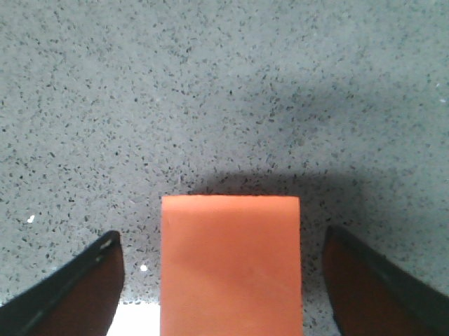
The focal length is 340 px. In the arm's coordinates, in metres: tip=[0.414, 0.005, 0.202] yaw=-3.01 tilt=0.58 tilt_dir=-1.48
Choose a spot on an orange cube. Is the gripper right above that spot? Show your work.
Orange cube: at (231, 264)
Where the gripper would land: (228, 251)
Offset right in the picture ~ 0.000 m
Offset up in the picture ~ -0.005 m
Picture right, in the arm's axes = (cos(yaw), sin(yaw)) = (cos(-3.01), sin(-3.01)) = (-0.991, -0.131)
Picture up, in the arm's axes = (-sin(yaw), cos(yaw)) = (0.131, -0.991)
Move = offset right * picture right + offset up * picture up = 0.000 * (-0.991, -0.131) + (-0.005) * (0.131, -0.991) = (-0.001, 0.005) m
New position = tip + move = (0.414, 0.005) + (-0.001, 0.005) = (0.413, 0.010) m
Distance to move = sqrt((-0.001)**2 + 0.005**2) = 0.005 m
Lined up (within 0.02 m)? 0.005 < 0.02, so yes
